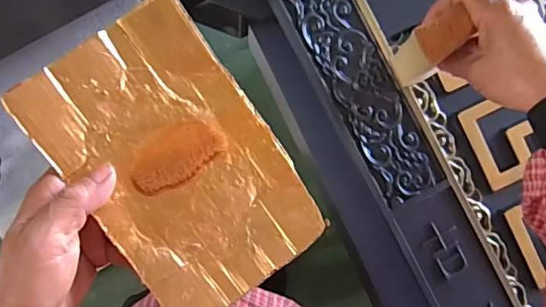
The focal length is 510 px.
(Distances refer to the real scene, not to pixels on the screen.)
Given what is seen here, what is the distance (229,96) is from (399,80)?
209 mm

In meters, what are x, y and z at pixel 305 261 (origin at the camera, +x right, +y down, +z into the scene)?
(0.079, 0.266, 1.221)

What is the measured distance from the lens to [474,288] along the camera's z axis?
1.493 ft

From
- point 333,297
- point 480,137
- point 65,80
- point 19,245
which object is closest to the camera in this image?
point 19,245

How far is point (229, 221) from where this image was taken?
11.87 inches

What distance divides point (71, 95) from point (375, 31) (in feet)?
0.92

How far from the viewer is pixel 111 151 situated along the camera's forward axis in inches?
11.61

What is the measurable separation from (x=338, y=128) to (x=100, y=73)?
9.08 inches

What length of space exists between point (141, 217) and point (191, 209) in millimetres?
29

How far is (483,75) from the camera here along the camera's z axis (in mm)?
376

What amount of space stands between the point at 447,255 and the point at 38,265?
343 millimetres

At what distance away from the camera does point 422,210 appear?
1.501 ft

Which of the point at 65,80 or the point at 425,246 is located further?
the point at 425,246

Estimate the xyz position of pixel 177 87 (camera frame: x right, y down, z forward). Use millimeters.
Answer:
(-56, -37, 303)

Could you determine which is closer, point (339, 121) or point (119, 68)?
point (119, 68)

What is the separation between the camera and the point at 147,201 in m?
0.30

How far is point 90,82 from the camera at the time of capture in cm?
29.0

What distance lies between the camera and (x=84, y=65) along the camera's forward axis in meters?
0.29

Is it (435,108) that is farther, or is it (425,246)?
(435,108)

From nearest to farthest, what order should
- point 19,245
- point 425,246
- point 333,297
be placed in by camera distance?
1. point 19,245
2. point 425,246
3. point 333,297

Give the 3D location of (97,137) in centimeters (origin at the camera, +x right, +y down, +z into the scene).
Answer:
(-10.0, -0.8, 29.4)

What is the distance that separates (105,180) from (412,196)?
280mm

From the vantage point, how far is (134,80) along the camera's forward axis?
299mm
